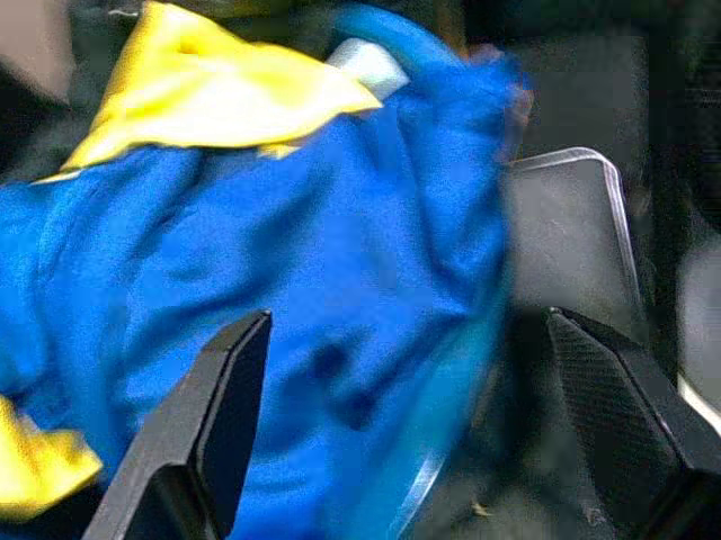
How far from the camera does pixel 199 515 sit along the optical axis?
0.071 meters

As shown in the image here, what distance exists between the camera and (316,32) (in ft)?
0.669

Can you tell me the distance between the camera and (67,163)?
0.245 metres

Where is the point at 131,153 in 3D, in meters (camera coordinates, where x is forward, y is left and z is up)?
(0.199, 0.100, 0.050)

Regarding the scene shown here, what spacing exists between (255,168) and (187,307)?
0.197 ft

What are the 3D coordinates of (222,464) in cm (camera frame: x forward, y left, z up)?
(7.4, 2.2, -3.3)

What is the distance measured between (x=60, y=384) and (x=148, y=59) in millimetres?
158

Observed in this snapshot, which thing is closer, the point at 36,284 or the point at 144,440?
the point at 144,440

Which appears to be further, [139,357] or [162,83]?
[162,83]

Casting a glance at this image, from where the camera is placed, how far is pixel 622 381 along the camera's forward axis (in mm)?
81

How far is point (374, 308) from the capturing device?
148mm

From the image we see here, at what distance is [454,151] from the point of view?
0.157m

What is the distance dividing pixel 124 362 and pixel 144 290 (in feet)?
0.088

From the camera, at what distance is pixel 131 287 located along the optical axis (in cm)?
16.3

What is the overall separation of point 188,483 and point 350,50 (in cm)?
18.6

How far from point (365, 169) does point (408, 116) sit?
0.027 meters

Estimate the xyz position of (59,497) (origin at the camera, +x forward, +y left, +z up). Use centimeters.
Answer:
(20.0, 13.3, -10.3)

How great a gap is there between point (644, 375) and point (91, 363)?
0.170 m

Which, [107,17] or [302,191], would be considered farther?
[107,17]

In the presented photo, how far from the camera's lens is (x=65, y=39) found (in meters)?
0.232

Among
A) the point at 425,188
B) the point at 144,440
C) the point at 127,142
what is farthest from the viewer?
the point at 127,142

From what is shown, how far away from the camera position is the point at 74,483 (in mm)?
201

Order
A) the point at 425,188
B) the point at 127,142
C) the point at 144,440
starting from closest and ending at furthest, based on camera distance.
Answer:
the point at 144,440, the point at 425,188, the point at 127,142
